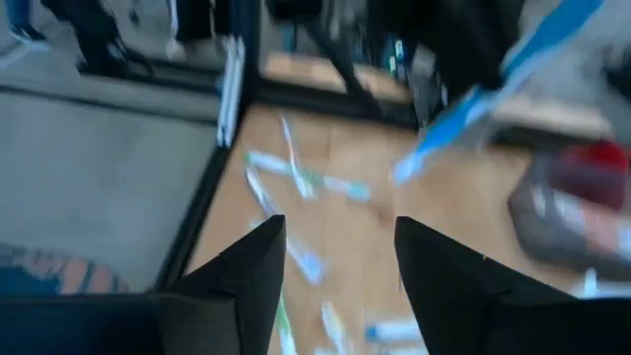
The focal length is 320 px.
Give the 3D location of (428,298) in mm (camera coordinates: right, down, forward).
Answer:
(30, 33, 85)

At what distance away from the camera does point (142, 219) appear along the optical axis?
127.5 cm

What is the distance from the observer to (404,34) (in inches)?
6.90

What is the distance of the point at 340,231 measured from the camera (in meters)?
0.403

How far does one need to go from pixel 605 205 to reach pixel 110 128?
186.0cm

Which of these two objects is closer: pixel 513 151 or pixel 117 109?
pixel 513 151

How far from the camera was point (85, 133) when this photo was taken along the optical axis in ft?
5.098

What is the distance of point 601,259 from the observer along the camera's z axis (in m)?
0.384

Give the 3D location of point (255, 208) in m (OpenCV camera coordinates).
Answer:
(-0.075, 0.042, 0.408)

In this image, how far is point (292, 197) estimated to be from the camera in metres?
0.428

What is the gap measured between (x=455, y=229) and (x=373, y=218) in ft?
0.373

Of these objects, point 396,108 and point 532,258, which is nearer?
point 532,258

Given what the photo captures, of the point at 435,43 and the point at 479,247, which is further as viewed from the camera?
the point at 479,247

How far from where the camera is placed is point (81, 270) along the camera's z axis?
566 mm

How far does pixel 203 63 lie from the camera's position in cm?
58.1

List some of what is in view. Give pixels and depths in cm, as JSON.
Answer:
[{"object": "held toothbrush", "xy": [473, 99], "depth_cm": 15.9}]

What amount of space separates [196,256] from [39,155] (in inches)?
60.80

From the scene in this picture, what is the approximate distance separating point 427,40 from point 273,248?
0.138 m
